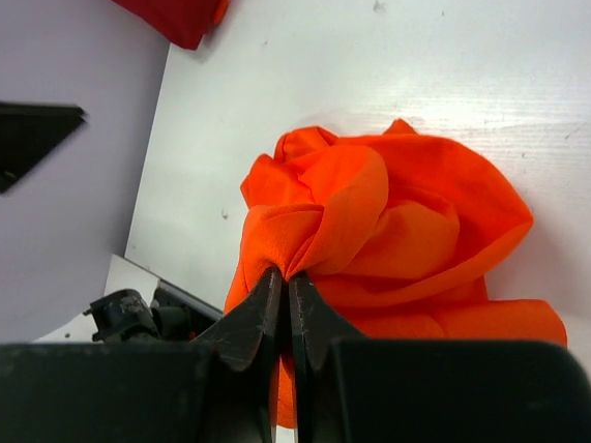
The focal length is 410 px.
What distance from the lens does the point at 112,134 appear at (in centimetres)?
79.5

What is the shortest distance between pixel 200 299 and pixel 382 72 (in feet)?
1.41

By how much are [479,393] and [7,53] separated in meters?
0.83

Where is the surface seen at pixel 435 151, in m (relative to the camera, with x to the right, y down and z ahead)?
(0.125, -0.063, 0.368)

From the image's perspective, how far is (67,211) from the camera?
29.93 inches

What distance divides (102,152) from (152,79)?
18.5 cm

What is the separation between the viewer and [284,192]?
481 mm

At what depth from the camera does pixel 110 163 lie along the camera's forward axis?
803 millimetres

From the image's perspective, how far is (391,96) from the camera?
469 millimetres

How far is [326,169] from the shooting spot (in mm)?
428

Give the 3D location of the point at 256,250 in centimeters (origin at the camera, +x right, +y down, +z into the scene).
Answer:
(-1.4, 1.0, 14.4)

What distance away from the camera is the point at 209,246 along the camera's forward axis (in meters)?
0.65

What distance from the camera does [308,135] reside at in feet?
1.66

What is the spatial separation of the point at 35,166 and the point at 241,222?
309 mm

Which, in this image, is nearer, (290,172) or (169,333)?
(290,172)

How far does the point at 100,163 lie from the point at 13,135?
19.62 inches

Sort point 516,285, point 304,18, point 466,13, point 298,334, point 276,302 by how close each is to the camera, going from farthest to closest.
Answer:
point 304,18, point 466,13, point 516,285, point 276,302, point 298,334

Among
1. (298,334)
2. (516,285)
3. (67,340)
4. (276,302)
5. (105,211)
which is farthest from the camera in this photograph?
(105,211)

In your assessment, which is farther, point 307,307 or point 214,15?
point 214,15

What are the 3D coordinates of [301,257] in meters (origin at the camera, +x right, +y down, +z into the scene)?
(0.002, 0.012, 0.138)

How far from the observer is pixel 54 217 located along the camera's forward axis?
29.33 inches

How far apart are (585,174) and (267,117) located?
39.8 cm

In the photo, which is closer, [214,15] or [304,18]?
[304,18]
